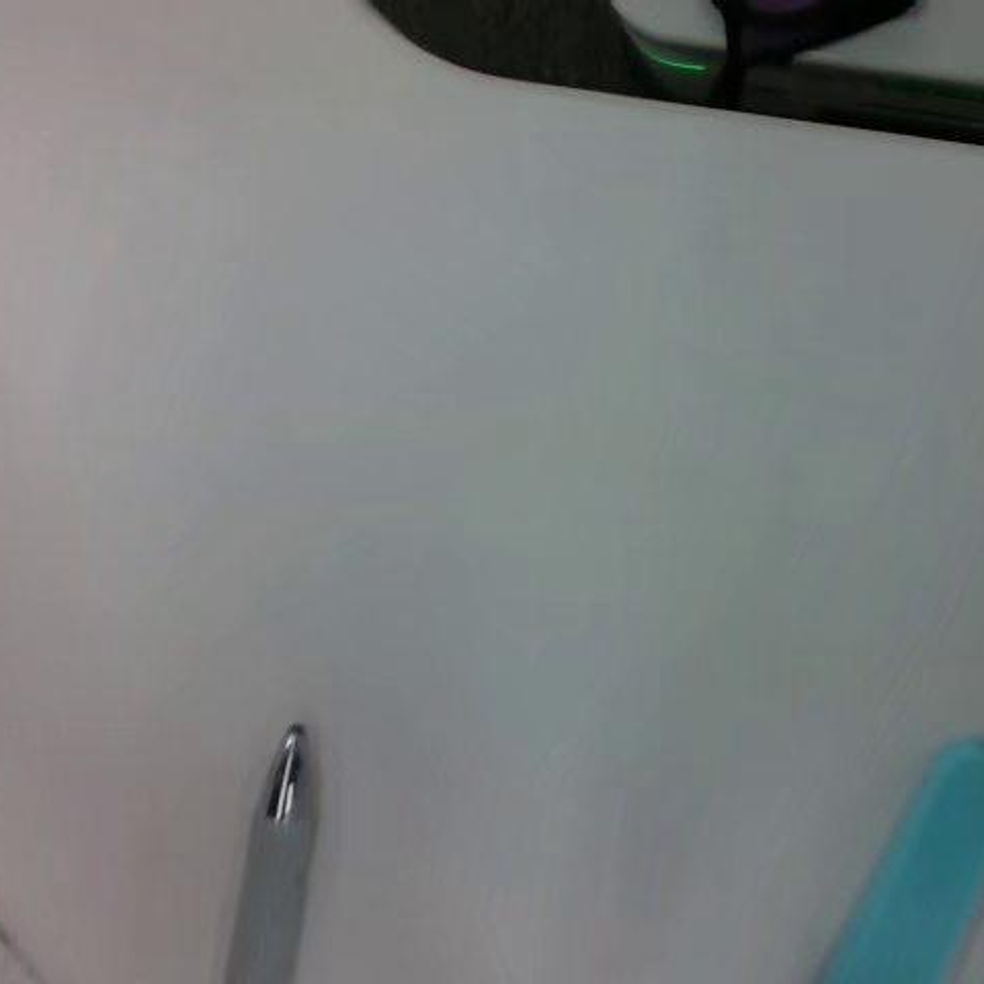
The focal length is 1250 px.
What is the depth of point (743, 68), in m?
0.683
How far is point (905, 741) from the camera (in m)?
0.213
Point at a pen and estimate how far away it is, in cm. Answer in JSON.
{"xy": [271, 903], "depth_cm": 23.6}
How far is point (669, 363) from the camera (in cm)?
21.2
